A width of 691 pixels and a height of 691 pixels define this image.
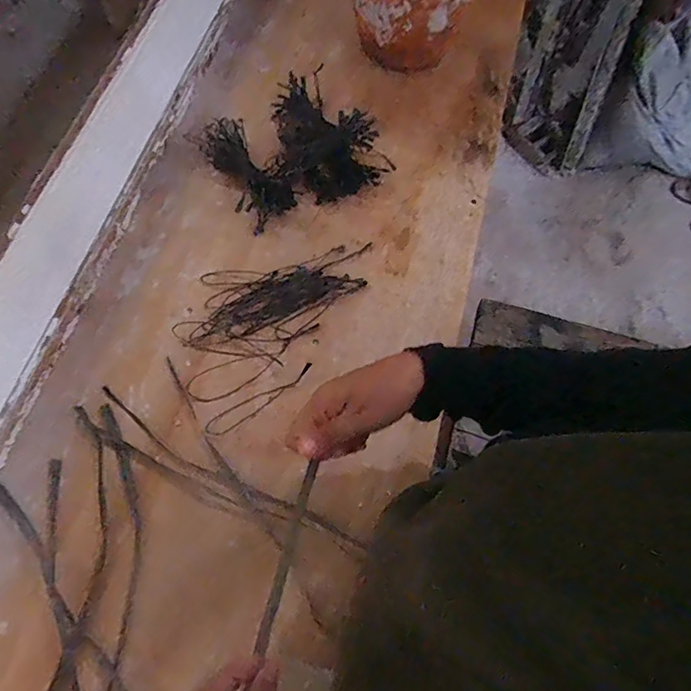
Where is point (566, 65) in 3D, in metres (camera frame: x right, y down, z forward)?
(0.721, -0.916, 1.608)

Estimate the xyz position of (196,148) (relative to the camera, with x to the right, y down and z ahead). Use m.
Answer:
(-0.212, -0.280, 0.699)

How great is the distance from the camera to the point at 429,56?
2.450 feet

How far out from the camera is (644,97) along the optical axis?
153.3 centimetres

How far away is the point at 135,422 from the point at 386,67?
25.74 inches

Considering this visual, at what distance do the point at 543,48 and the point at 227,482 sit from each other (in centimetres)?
173.5

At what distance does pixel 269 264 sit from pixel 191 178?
0.599 ft

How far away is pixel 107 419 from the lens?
56.4 centimetres

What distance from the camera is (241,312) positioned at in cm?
61.7

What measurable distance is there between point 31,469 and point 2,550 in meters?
0.082

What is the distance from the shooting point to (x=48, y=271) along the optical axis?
0.605m

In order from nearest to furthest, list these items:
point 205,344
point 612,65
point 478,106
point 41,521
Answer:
point 41,521 < point 205,344 < point 478,106 < point 612,65

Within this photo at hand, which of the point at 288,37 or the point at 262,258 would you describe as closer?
the point at 262,258

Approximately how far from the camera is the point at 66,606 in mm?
482

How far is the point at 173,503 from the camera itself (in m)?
0.532

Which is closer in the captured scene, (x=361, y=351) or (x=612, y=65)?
(x=361, y=351)

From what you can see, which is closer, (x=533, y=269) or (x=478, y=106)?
(x=478, y=106)

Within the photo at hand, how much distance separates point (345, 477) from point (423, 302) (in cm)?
24.6

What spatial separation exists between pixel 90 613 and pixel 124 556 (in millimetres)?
56

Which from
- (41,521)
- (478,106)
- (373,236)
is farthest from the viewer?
(478,106)

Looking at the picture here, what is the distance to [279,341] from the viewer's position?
60.9 cm

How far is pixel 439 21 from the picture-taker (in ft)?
2.294

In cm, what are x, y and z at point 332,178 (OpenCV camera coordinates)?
(-1.8, -23.7, 69.7)
